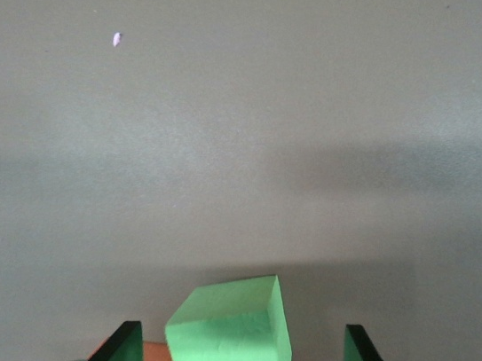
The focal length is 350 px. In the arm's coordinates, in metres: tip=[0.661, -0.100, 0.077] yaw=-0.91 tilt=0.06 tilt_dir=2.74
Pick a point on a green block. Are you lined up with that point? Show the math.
Green block: pixel (228, 341)
Going straight down, the gripper lands at: (248, 322)
Gap right in the image ≈ -0.011 m
Gap up in the image ≈ -0.011 m
Image right, in the arm's axes = (cos(yaw), sin(yaw)) = (cos(-0.91), sin(-0.91)) = (0.614, -0.790)
Image up, in the arm's axes = (-sin(yaw), cos(yaw)) = (0.790, 0.614)
Move = gap right × image right + gap up × image up = -0.011 × (0.614, -0.790) + (-0.011) × (0.790, 0.614) = (-0.015, 0.002) m
Target = tip + move = (0.661, -0.100) + (-0.015, 0.002) = (0.646, -0.098) m
Length of the move = √((-0.015)² + 0.002²) = 0.015 m
Lined up (within 0.02 m)? 0.015 < 0.02, so yes
